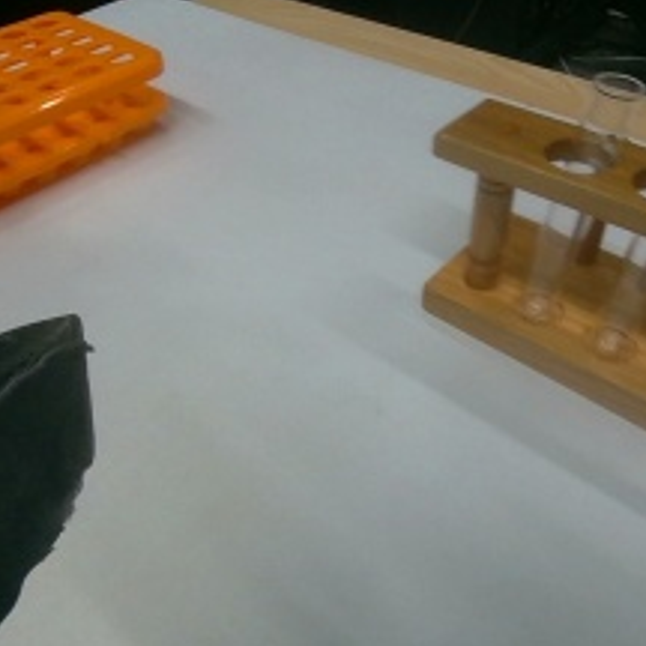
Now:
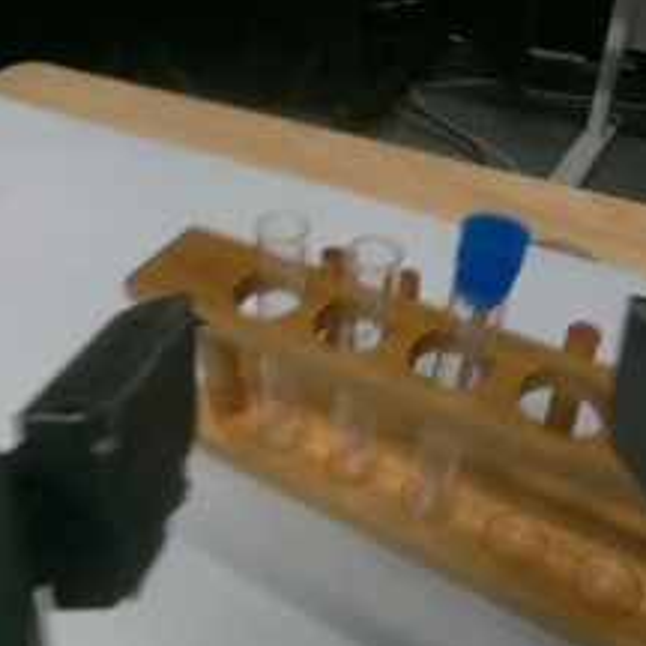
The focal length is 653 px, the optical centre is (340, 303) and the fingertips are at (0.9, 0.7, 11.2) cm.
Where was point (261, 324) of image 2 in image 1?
[580, 179]
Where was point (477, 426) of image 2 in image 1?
out of view
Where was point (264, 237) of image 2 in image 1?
[596, 94]
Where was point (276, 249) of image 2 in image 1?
[604, 109]
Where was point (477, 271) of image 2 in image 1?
out of view
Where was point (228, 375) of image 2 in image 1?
[495, 248]
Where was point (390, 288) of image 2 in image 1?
out of view
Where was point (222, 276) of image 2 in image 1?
[531, 139]
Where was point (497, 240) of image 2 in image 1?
out of view
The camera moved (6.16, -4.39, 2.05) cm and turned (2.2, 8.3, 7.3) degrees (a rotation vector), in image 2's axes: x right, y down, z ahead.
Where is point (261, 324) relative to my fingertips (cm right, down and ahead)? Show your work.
Match in image 1: (580, 179)
Lens distortion: small
Corrected for the turn = (580, 179) rotated by (-2.2, -8.3, -7.3) degrees = (461, 187)
Parallax in x = 461 - 261 = 200 px
Pixels from centre = 461 - 340 = 121 px
Depth = (focal length · move right - pixels from centre · move ahead) / parallax = (653 · 6.16 - 121 · 2.05) / 200 = (4022.48 - 248.05) / 200 = 3774.43 / 200 = 18.9 cm
Right of the camera = (x - centre x) · depth / focal length = (261 - 340) · 18.9 / 653 = -2.3 cm
Down from the camera = (y - centre y) · depth / focal length = (324 - 303) · 18.9 / 653 = 0.6 cm
Offset = (right, down, depth) - fingertips = (-2.3, 0.6, 18.9) - (0.9, 0.7, 11.2) = (-3.2, -0.1, 7.7) cm
Between the fingers? no
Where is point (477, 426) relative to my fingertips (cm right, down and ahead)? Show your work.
Match in image 1: out of view, so can't triangulate
Depth ≈ 16.1 cm
Right of the camera = (x - centre x) · depth / focal length = (477 - 340) · 16.1 / 653 = 3.4 cm
Down from the camera = (y - centre y) · depth / focal length = (426 - 303) · 16.1 / 653 = 3.0 cm
Offset = (right, down, depth) - fingertips = (3.4, 3.0, 16.1) - (0.9, 0.7, 11.2) = (2.5, 2.3, 4.9) cm
Between the fingers? no
